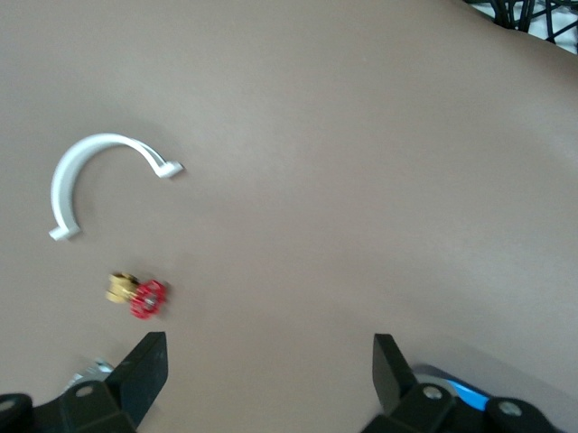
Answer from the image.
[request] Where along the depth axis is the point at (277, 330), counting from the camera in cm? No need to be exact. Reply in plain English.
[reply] From where the picture was taken, the point at (277, 330) is about 47 cm away.
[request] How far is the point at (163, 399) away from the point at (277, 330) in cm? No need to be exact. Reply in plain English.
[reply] The 3D distance between the point at (163, 399) and the point at (277, 330) comes to 19 cm.
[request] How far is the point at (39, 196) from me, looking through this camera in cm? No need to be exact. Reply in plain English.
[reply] The image puts the point at (39, 196) at a depth of 49 cm.
